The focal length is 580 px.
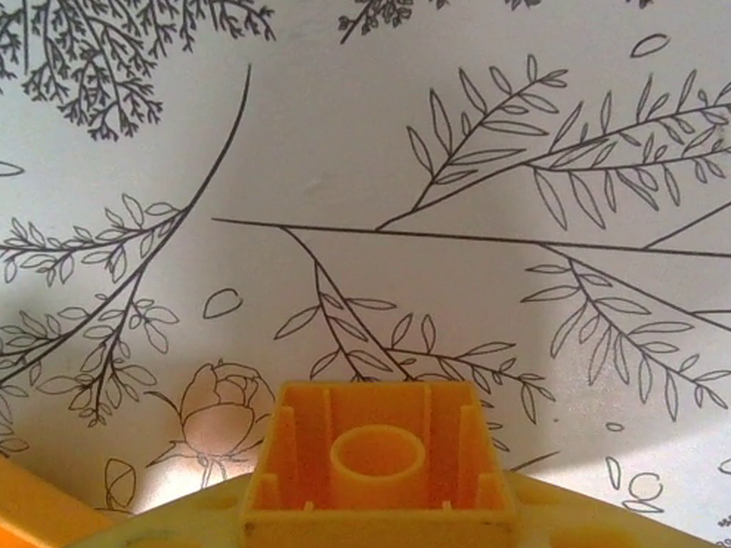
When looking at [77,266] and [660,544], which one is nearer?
[660,544]

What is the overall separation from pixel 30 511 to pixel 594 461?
0.088 metres

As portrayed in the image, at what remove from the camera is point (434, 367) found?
0.093 meters

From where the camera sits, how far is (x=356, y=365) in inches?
3.68

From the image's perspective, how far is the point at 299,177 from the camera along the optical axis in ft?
0.277

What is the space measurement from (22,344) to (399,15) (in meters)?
0.078

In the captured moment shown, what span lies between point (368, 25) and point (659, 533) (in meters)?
0.074

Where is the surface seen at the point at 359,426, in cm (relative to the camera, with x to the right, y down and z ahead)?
(-0.1, 2.5, 9.4)

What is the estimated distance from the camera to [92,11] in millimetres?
78

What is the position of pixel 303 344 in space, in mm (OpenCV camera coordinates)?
(-10, 11, 93)

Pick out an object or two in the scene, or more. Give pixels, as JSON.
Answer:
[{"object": "orange-yellow lego", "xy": [371, 474]}]

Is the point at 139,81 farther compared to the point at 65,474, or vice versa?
the point at 65,474

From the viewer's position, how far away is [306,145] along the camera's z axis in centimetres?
8.3

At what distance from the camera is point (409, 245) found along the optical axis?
3.43 inches

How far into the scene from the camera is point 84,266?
90 mm

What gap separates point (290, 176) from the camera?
8.4 cm

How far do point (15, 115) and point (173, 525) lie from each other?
0.201 feet
